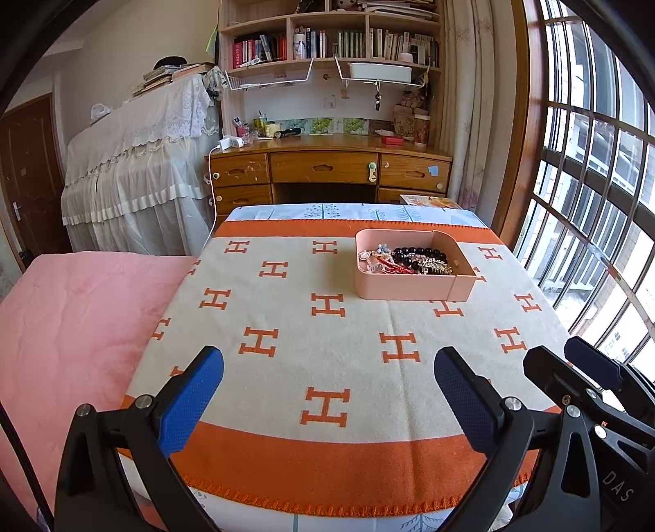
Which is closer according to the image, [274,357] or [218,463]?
[218,463]

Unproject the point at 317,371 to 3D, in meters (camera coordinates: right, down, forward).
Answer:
(-0.010, 0.106, 0.270)

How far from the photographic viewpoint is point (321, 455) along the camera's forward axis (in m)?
0.19

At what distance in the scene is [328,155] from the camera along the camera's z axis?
102.1 centimetres

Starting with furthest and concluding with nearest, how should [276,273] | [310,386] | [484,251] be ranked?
[484,251] → [276,273] → [310,386]

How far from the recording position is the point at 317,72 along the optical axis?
3.797 feet

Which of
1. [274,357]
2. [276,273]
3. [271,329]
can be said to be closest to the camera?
[274,357]

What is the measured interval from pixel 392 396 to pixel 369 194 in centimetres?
108.9

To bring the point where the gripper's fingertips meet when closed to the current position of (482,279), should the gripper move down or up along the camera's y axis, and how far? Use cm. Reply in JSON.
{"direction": "up", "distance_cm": 3.1}

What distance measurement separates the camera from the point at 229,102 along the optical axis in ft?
3.68

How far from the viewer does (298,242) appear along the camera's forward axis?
1.594ft

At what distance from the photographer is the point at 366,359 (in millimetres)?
281

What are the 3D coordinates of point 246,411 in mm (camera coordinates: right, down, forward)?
(-84, 141, 229)

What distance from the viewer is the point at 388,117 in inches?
51.01

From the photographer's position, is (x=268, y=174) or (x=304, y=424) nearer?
(x=304, y=424)

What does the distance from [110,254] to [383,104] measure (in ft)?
5.38

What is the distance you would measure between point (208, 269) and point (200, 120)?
1.12 meters

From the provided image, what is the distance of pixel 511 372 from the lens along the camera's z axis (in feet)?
0.80

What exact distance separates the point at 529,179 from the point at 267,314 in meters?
1.03

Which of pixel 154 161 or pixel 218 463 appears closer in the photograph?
pixel 218 463

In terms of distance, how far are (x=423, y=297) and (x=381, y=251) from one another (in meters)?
0.12

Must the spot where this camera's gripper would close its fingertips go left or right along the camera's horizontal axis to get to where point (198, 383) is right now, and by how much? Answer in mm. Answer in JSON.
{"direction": "left", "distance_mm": 51}

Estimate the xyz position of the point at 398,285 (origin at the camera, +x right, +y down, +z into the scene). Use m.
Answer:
(0.099, 0.011, 0.338)

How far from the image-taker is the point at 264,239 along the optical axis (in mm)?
497

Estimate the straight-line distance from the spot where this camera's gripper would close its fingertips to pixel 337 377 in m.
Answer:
0.15

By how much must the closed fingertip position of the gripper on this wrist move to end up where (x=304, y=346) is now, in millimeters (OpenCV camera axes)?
(-26, 49, 167)

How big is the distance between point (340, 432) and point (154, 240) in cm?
151.7
